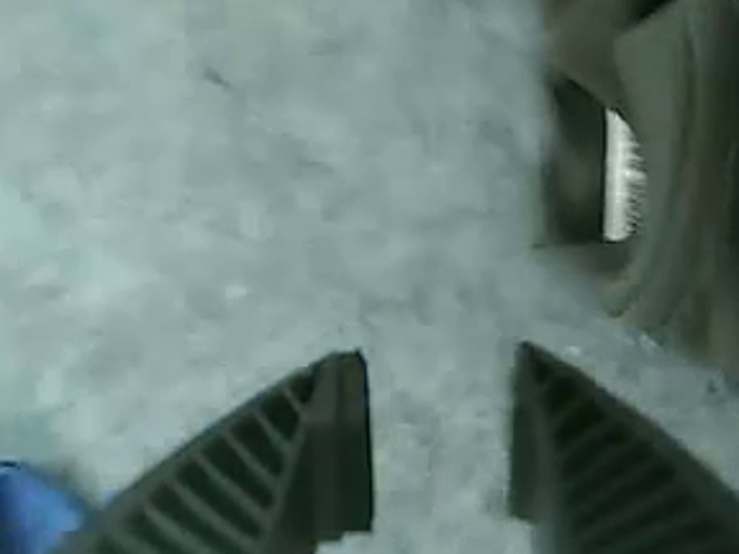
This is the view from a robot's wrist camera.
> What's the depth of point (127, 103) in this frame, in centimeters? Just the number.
26.6
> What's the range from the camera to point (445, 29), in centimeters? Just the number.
25.5
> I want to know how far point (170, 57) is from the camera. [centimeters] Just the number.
26.4
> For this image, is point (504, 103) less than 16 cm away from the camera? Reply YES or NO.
NO
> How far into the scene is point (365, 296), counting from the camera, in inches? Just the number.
10.1
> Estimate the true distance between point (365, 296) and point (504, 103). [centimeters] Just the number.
5.3
